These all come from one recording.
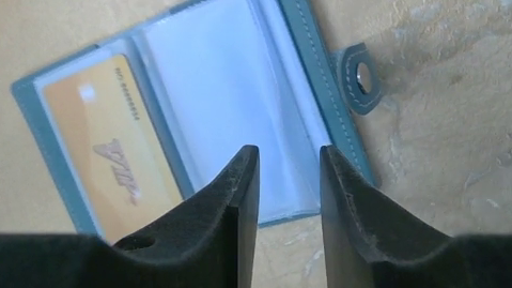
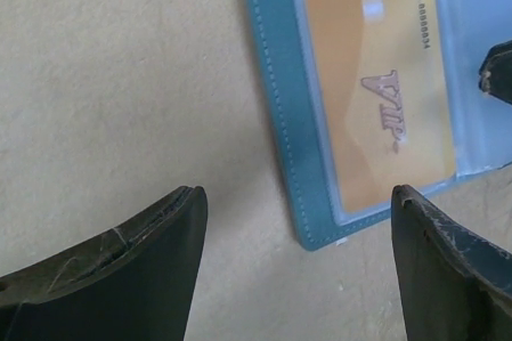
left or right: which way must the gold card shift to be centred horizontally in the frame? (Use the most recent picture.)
Left
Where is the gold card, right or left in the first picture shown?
Left
